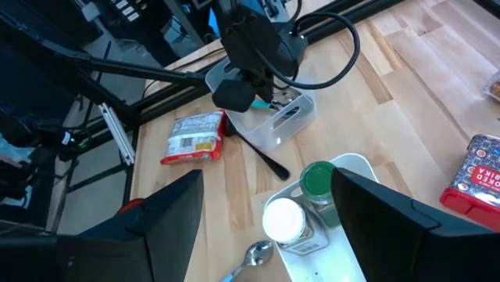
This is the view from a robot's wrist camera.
> in gripper-cam coordinates, is the white tray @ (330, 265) an up move or a down move?
down
> In the left-right direction, how far is the white-lidded jar @ (292, 227) from the fingers, in inches? Digits only. Positive means left.
-1.3
> For the next grasp on the white tray, shift left or shift right?
right
> How far are the gripper fingertips from the metal spoon @ (259, 251), in inches? Digits only.
11.4
